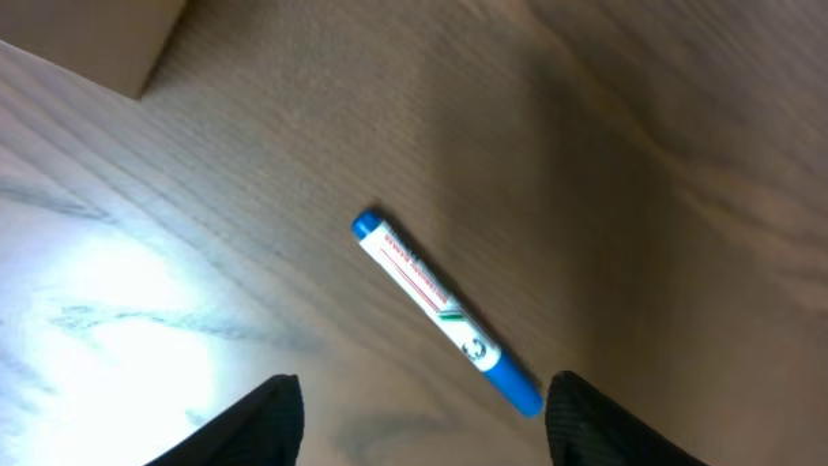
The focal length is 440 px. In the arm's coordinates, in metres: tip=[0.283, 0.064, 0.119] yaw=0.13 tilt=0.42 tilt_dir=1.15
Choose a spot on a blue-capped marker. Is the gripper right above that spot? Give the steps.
Blue-capped marker: pixel (390, 252)
Spot straight below the gripper: (362, 293)
Gap right in the image ≈ 0.011 m
Gap up in the image ≈ 0.022 m
Image right, in the arm's axes = (cos(yaw), sin(yaw)) = (cos(0.13), sin(0.13)) = (0.992, 0.130)
Image up, in the arm's axes = (-sin(yaw), cos(yaw)) = (-0.130, 0.992)
Move = gap right × image right + gap up × image up = 0.011 × (0.992, 0.130) + 0.022 × (-0.130, 0.992) = (0.008, 0.023) m
Goal = tip + move = (0.283, 0.064) + (0.008, 0.023) = (0.291, 0.087) m
Length of the move = √(0.008² + 0.023²) = 0.024 m
Lined up (within 0.02 m)? 0.024 ≥ 0.02, so no
